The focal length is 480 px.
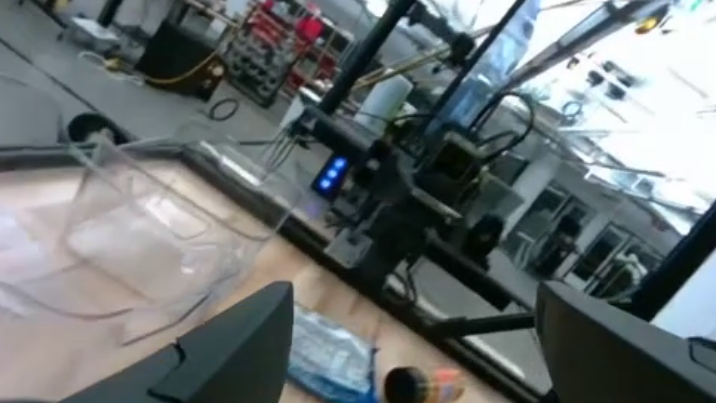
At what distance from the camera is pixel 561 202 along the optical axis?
493.4 centimetres

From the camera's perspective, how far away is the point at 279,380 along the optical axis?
0.10 metres

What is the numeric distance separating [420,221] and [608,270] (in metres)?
5.03

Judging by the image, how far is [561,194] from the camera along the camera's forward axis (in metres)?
4.93

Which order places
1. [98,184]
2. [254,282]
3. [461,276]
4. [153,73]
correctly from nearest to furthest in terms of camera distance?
[98,184] → [254,282] → [461,276] → [153,73]

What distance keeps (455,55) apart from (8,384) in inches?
45.02

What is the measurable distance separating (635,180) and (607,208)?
38.7cm

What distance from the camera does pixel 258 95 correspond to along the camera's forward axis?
16.222ft

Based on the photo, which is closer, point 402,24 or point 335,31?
point 402,24

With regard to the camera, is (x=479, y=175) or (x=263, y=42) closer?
(x=479, y=175)

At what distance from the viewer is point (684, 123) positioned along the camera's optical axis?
458.0 cm

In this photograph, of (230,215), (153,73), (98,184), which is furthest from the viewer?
(153,73)

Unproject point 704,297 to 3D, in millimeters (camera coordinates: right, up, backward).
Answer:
(2816, -775, -3738)

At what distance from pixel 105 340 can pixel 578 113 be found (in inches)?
203.84

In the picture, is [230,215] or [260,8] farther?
[260,8]

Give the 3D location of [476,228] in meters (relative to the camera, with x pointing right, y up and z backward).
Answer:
(0.140, -0.032, -0.561)

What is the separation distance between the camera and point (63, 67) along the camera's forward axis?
3546 millimetres

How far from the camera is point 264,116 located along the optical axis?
5.14 metres

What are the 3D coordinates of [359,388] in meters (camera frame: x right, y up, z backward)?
(0.002, -0.182, -0.460)

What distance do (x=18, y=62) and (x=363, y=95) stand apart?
2.86 metres

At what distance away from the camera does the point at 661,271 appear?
0.69 metres

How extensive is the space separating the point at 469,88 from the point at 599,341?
1.08m

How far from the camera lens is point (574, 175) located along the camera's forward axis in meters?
4.90
